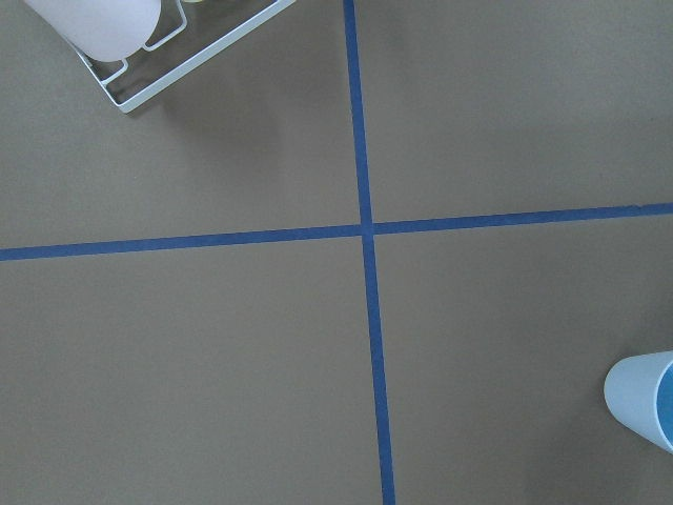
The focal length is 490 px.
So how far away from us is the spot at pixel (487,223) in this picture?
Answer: 16.4 in
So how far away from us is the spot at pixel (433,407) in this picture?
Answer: 15.6 in
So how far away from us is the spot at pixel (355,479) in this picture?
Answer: 15.3 in
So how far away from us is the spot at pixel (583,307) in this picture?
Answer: 16.0 in
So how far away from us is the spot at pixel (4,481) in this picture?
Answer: 15.3 in
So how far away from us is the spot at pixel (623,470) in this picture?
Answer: 15.3 in
